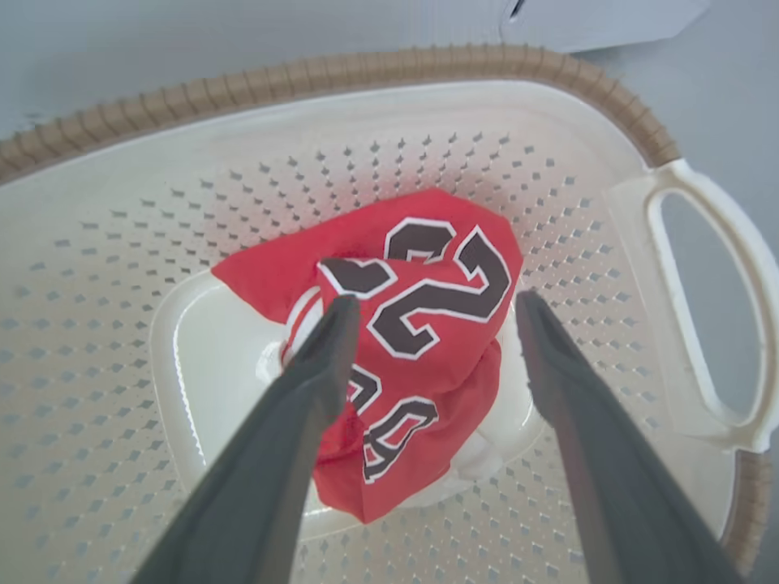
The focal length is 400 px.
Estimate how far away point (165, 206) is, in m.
0.180
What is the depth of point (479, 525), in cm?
23.3
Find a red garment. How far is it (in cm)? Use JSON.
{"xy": [430, 276], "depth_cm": 19.5}
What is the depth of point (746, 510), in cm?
14.8
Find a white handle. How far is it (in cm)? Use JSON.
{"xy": [704, 418], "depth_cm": 16.4}
